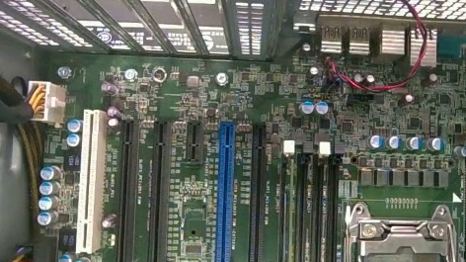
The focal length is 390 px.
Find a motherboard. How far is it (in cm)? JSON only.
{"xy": [238, 168], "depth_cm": 25.1}
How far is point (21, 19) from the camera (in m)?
0.191
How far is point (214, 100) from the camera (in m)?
0.253
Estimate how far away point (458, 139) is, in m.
0.262
